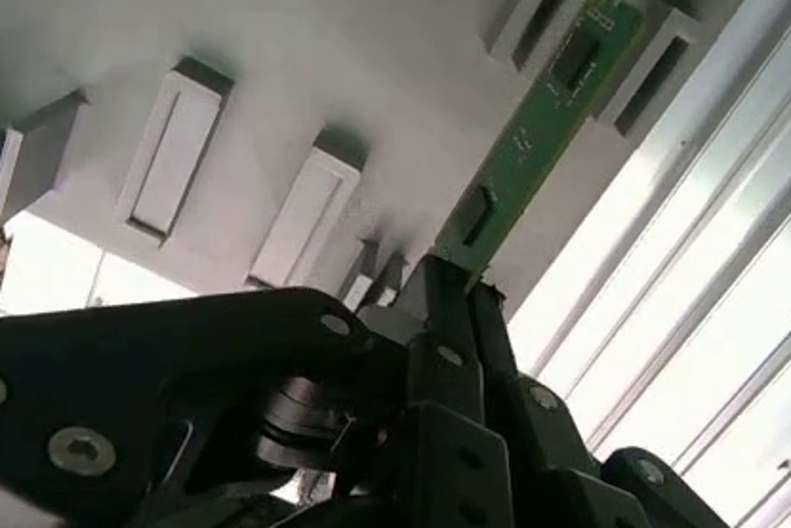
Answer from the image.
(1) Figure out the length of the green board.
A) 6 cm B) 3 cm
Solution: A)
(2) Before the grasp: does the green board fit within a 3 cm grip aperture?
A) Yes B) No
Solution: A)
